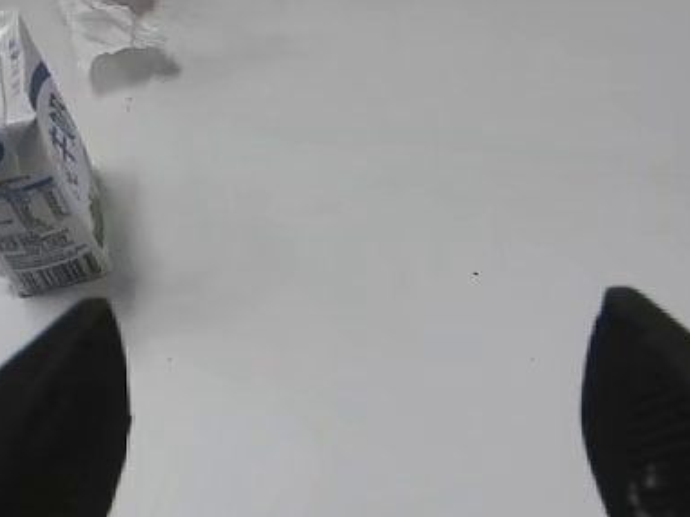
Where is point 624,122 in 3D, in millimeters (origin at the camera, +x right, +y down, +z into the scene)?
(134, -66, 420)

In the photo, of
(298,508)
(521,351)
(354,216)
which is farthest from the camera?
(354,216)

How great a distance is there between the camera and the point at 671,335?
4.09 inches

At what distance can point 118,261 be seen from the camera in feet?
1.270

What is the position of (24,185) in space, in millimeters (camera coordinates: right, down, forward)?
(-116, -27, 324)

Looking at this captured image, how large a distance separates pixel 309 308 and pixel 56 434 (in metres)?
0.274

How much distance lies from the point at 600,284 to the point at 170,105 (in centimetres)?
22.1

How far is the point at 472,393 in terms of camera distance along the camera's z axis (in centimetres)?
34.8

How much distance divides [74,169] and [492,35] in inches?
8.83

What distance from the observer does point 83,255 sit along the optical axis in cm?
36.6

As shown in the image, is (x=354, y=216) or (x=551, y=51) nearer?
(x=354, y=216)

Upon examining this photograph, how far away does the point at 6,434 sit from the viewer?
8.7cm

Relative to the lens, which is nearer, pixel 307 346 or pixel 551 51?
pixel 307 346

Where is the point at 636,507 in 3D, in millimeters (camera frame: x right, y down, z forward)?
(34, 29, 107)

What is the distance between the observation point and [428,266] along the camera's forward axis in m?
0.380

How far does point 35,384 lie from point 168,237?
0.989 ft

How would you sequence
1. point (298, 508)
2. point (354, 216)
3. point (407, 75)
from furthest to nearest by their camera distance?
1. point (407, 75)
2. point (354, 216)
3. point (298, 508)

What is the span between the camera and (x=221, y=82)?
1.454 feet

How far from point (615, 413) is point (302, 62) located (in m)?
0.363

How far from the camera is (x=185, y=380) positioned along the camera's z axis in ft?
1.167

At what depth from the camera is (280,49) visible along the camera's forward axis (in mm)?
455

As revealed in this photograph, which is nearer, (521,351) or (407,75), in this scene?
(521,351)

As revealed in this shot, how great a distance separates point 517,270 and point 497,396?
59 millimetres
